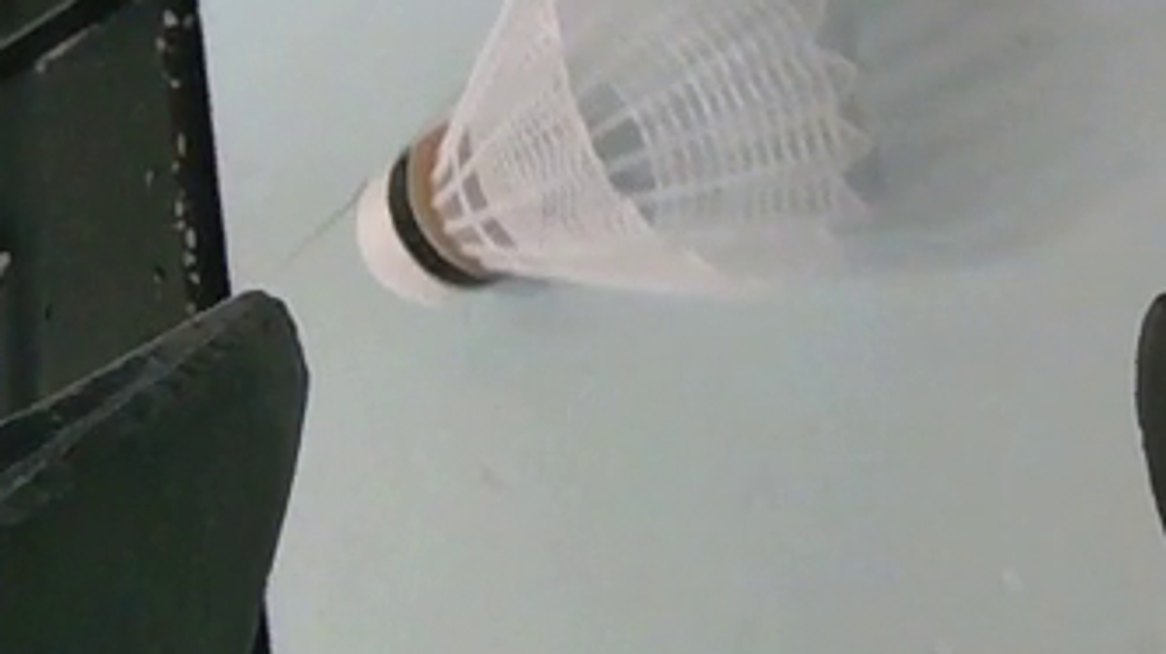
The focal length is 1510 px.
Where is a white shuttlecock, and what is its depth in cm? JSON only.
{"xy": [635, 159], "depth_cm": 21.2}
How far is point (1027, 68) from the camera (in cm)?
22.1
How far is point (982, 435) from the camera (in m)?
0.21
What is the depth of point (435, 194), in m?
0.23
